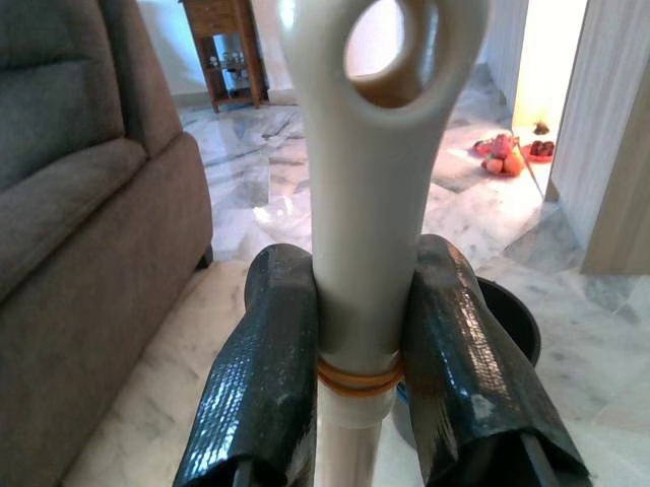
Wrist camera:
Compute the depth of point <588, 423> in camera coordinates. Roughly is fine. 829 millimetres
Compute the depth of point <598, 277> in camera coordinates. Roughly is fine. 1126 millimetres
Compute the depth of the broom handle located at <371, 203> in camera coordinates. Roughly is fine. 68 millimetres
